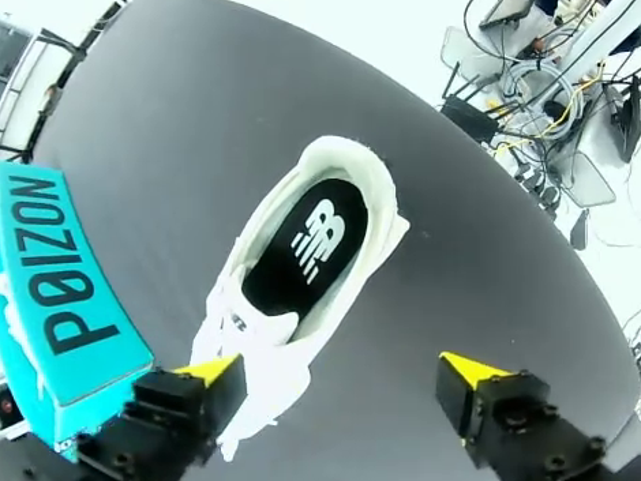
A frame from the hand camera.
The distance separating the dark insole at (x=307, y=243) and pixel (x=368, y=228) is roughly 2 inches.
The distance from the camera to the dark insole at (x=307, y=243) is 8 inches.
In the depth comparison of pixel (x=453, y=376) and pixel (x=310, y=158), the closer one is pixel (x=453, y=376).
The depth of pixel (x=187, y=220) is 11 inches.
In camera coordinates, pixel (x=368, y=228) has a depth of 7 inches.
